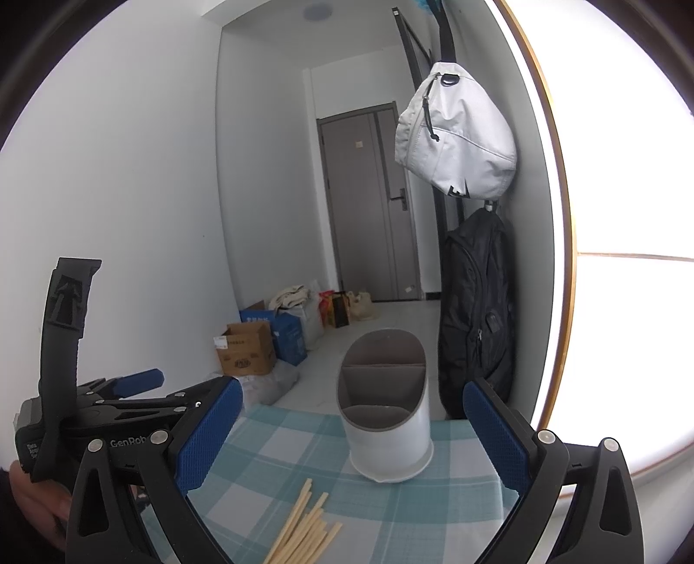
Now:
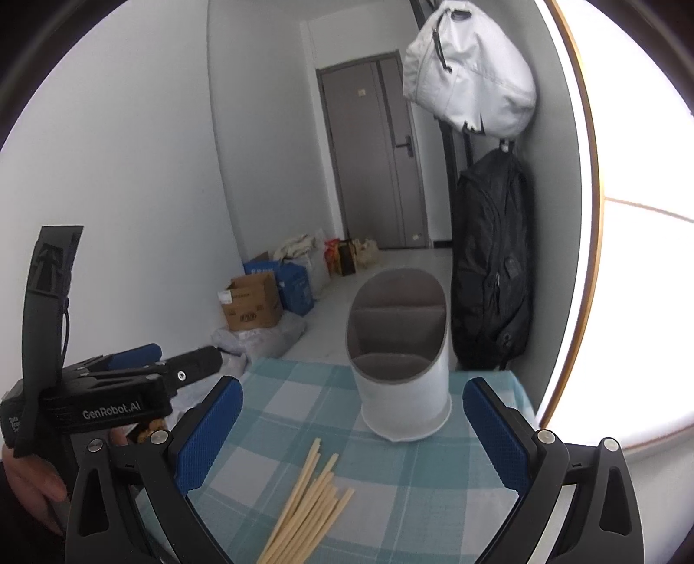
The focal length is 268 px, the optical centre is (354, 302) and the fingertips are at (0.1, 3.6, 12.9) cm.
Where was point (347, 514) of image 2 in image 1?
[335, 545]
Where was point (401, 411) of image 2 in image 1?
[386, 455]
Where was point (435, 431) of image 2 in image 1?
[417, 474]
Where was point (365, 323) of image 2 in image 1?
[353, 378]
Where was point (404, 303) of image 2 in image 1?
[389, 360]
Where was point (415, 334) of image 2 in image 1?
[398, 389]
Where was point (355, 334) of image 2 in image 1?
[344, 386]
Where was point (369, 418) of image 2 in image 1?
[356, 462]
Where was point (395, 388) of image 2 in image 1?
[380, 435]
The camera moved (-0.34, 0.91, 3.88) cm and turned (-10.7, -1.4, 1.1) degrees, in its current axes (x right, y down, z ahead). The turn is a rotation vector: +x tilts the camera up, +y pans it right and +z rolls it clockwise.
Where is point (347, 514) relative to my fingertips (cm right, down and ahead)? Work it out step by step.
In image 1: (335, 545)
Lens distortion: too large to triangulate
Depth ~ 20.6 cm
Right of the camera ~ -0.8 cm
Down from the camera ~ 21.2 cm
From the fingertips = (right, down, depth) - fingertips = (-0.8, 21.2, 20.6) - (0.1, 3.6, 12.9) = (-0.9, 17.6, 7.7) cm
Between the fingers? no
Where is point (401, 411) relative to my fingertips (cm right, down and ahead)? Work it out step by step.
In image 1: (386, 455)
Lens distortion: too large to triangulate
Depth ~ 25.7 cm
Right of the camera ~ 4.8 cm
Down from the camera ~ 11.2 cm
From the fingertips = (right, down, depth) - fingertips = (4.8, 11.2, 25.7) - (0.1, 3.6, 12.9) = (4.7, 7.6, 12.8) cm
Between the fingers? no
